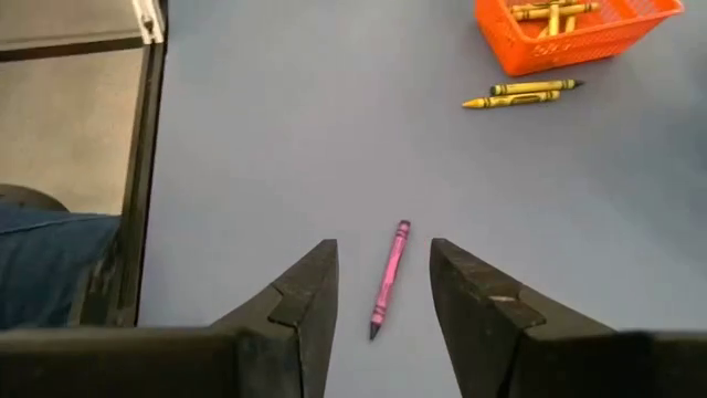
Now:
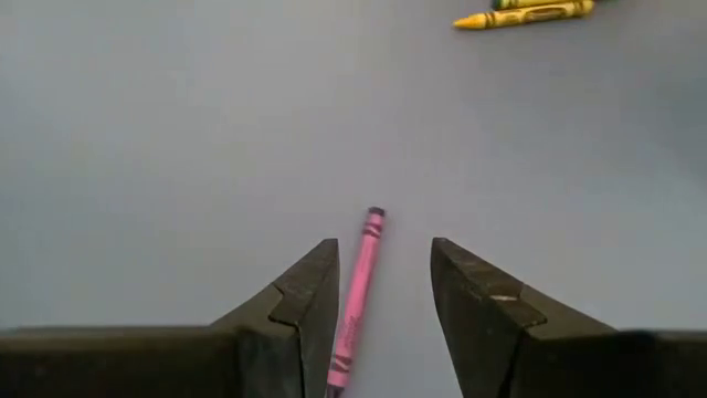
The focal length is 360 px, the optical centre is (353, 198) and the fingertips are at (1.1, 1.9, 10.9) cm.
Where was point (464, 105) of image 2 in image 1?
[467, 159]
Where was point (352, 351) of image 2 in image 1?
[387, 304]
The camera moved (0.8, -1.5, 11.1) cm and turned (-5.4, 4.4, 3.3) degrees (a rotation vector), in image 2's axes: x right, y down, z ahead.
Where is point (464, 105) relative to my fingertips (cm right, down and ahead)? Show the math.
In image 1: (467, 159)
Lens distortion: small
Corrected for the turn = (467, 159) rotated by (5.4, -4.4, -3.3) degrees = (435, 120)
Shift in x = 435 - 464 = -29 px
Pixels from centre = 435 - 353 = 82 px
Depth = (focal length × move right - pixels from centre × move ahead) / shift = (360 × 0.8 - 82 × 11.1) / (-29) = (288 - 910.2) / (-29) = -622.2 / (-29) = 21.5 cm
Right of the camera = (x - centre x) × depth / focal length = (464 - 353) × 21.5 / 360 = 6.6 cm
Down from the camera = (y - centre y) × depth / focal length = (105 - 198) × 21.5 / 360 = -5.6 cm
From the fingertips = (right, down, depth) - fingertips = (6.6, -5.6, 21.5) - (1.1, 1.9, 10.9) = (5.5, -7.5, 10.6) cm
Would the fingertips close on that exact spot? no
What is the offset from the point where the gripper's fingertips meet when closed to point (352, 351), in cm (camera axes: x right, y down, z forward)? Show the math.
In image 1: (387, 304)
Lens distortion: small
Corrected for the turn = (387, 304) rotated by (5.4, -4.4, -3.3) degrees = (364, 266)
Shift in y = 266 - 351 = -85 px
Pixels from centre = 266 - 198 = 68 px
Depth = (focal length × move down - pixels from centre × move ahead) / shift = (360 × (-1.5) - 68 × 11.1) / (-85) = (-540 - 754.8) / (-85) = -1294.8 / (-85) = 15.2 cm
Right of the camera = (x - centre x) × depth / focal length = (352 - 353) × 15.2 / 360 = 0.0 cm
Down from the camera = (y - centre y) × depth / focal length = (351 - 198) × 15.2 / 360 = 6.5 cm
From the fingertips = (right, down, depth) - fingertips = (0.0, 6.5, 15.2) - (1.1, 1.9, 10.9) = (-1.1, 4.6, 4.3) cm
Would the fingertips close on that exact spot? no
